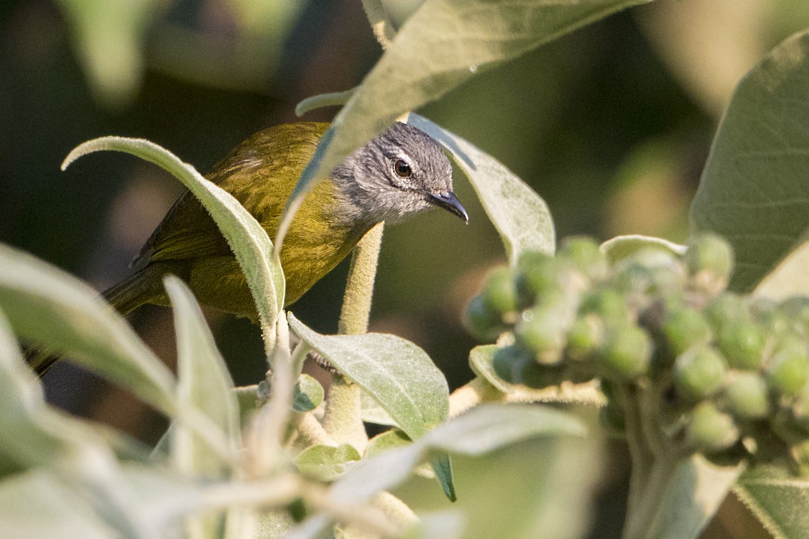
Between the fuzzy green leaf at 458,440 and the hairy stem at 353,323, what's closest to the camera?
The fuzzy green leaf is closer to the camera.
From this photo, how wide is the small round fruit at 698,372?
I'd put it at 1.3 cm.
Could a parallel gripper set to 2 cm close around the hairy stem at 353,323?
Yes.
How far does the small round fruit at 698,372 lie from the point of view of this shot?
About 36.1 cm from the camera.
